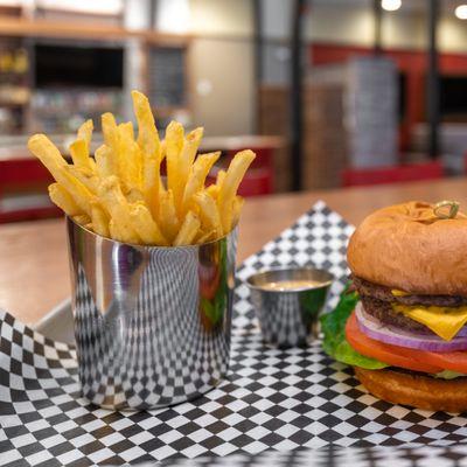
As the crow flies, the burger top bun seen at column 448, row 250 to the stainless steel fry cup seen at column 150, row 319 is 171mm.
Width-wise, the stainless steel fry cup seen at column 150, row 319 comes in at 90mm.
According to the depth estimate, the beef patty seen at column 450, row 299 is 554mm from the camera.
